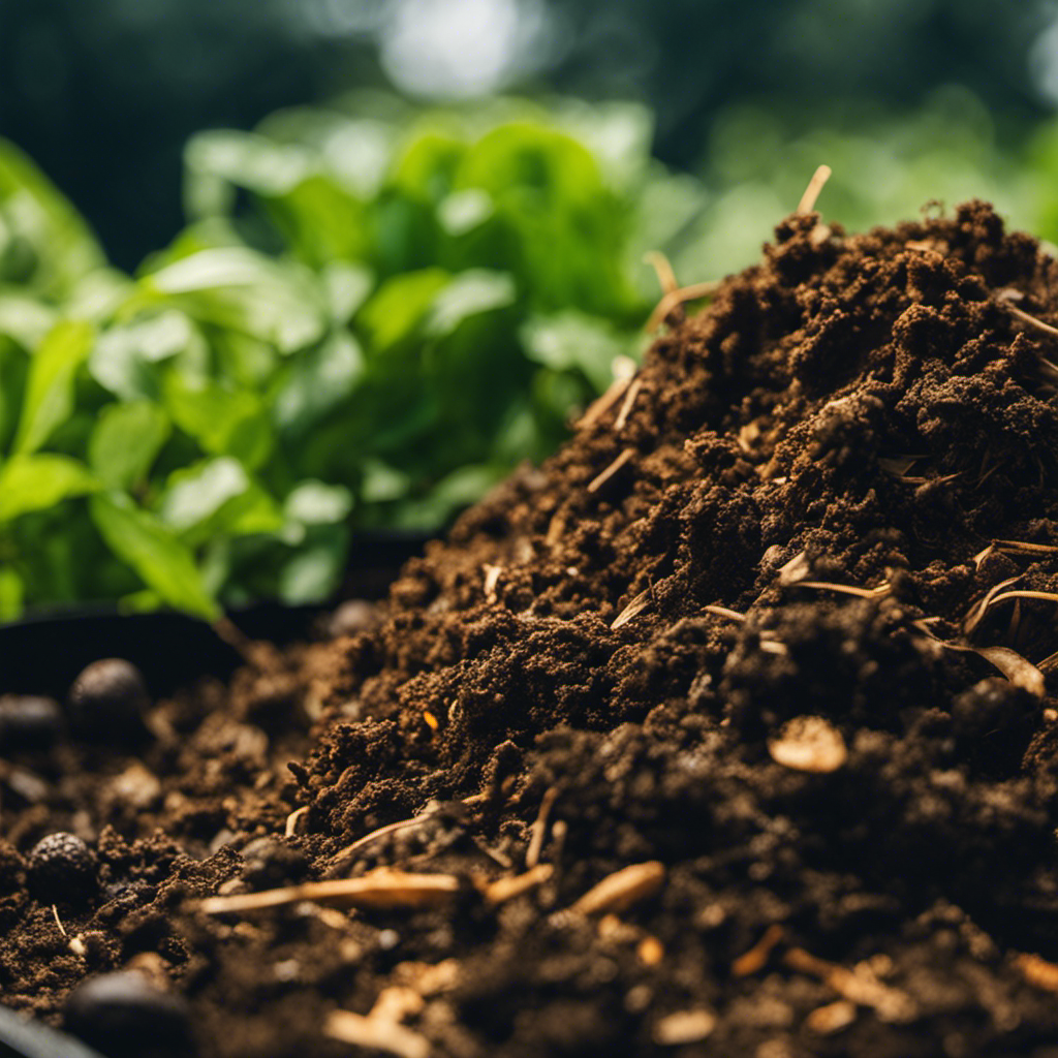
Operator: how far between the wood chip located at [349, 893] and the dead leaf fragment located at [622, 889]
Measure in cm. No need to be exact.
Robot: 5
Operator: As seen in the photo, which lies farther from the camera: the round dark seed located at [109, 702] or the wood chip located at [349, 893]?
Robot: round dark seed
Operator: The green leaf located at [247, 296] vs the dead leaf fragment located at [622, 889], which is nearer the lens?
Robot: dead leaf fragment
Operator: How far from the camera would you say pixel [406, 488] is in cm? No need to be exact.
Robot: 51
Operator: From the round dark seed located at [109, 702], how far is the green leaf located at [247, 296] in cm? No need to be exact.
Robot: 15
